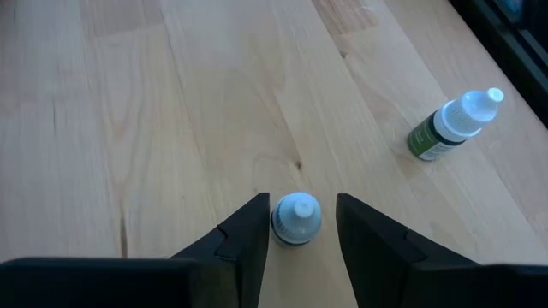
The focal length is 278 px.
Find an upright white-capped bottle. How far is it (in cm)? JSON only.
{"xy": [297, 217], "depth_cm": 8.8}
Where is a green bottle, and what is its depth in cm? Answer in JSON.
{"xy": [453, 125], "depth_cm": 11.6}
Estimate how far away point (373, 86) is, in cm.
16.0
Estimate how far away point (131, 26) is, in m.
0.17
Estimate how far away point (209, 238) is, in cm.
6.8
